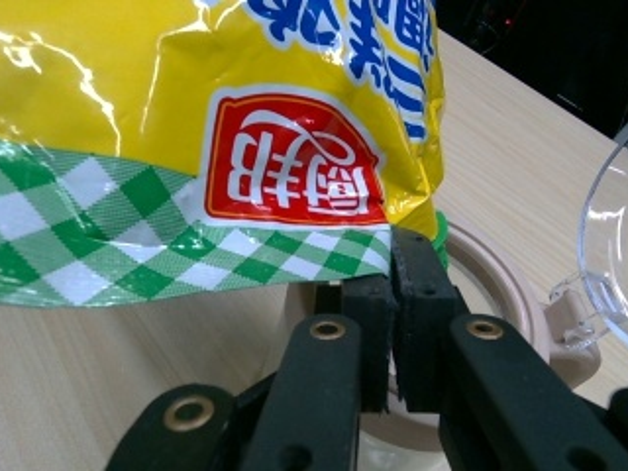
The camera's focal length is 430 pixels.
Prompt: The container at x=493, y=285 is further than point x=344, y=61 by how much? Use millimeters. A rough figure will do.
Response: 49 millimeters

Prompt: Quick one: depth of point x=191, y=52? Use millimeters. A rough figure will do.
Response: 77 millimeters

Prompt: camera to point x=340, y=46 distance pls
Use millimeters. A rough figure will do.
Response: 89 millimeters

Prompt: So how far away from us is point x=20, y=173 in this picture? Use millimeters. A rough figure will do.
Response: 69 millimeters

